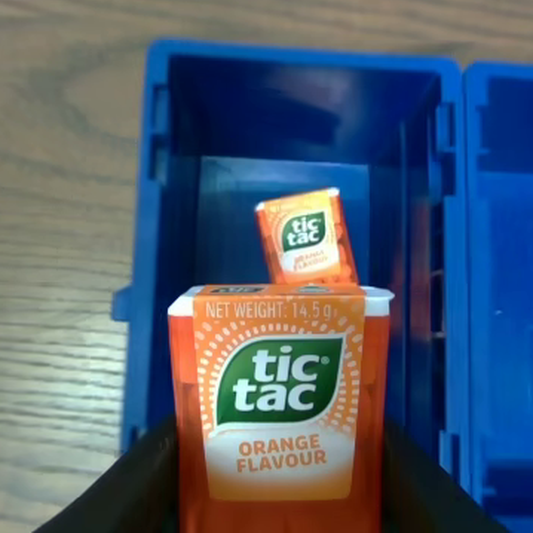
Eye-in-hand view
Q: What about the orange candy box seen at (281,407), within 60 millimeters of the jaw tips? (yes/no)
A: Yes.
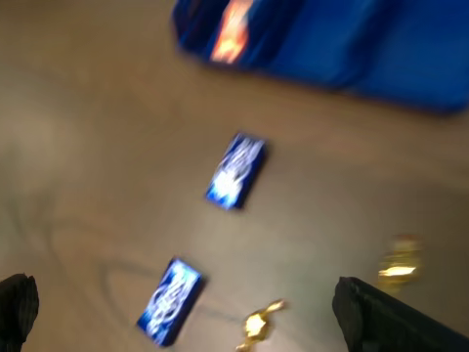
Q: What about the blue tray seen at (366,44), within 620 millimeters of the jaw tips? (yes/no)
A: Yes.
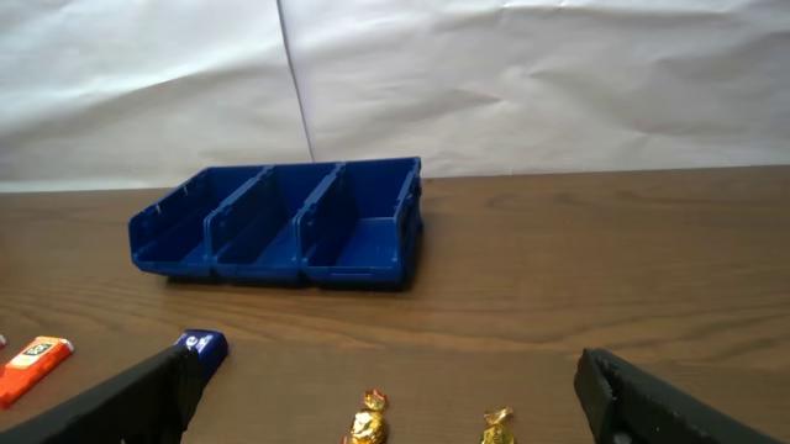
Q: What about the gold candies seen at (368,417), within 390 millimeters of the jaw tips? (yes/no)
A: Yes.
